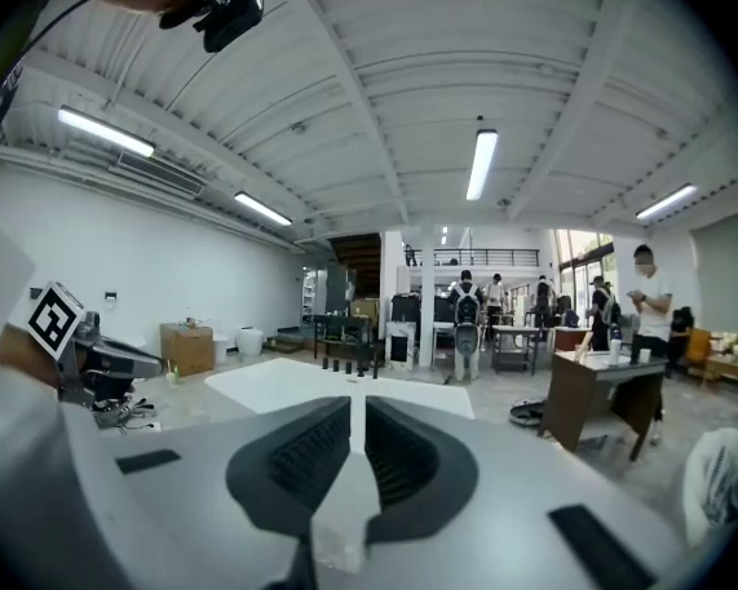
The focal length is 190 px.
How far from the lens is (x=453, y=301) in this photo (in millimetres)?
2685

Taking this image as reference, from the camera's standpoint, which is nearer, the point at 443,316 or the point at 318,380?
the point at 318,380

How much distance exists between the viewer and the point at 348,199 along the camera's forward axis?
300.4 centimetres

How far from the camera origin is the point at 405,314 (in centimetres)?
352.0

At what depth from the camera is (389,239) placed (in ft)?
13.609

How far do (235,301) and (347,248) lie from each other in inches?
105.33

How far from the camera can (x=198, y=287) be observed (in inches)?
102.87

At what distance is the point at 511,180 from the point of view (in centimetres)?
211.4

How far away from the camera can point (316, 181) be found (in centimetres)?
248.2

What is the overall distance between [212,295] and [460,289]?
4.041m

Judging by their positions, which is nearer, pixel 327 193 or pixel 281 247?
pixel 327 193

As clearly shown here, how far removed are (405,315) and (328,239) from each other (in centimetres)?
239.0

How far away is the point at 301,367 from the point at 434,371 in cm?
223.7

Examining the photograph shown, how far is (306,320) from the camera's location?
5.433 metres

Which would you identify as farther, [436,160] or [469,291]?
[469,291]

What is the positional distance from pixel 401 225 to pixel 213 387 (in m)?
3.454

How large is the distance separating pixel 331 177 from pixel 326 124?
900 millimetres

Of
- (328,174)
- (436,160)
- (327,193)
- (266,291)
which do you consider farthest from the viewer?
(266,291)

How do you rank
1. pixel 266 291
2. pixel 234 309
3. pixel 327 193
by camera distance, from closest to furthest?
pixel 327 193 → pixel 234 309 → pixel 266 291

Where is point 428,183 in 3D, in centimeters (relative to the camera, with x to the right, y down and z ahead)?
(84.9, -157.1, 250.5)

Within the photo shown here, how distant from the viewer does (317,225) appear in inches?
139.19

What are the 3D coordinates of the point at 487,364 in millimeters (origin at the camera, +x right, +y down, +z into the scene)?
(2107, 1220, 3059)

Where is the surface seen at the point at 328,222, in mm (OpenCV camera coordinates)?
(-795, -1456, 3733)
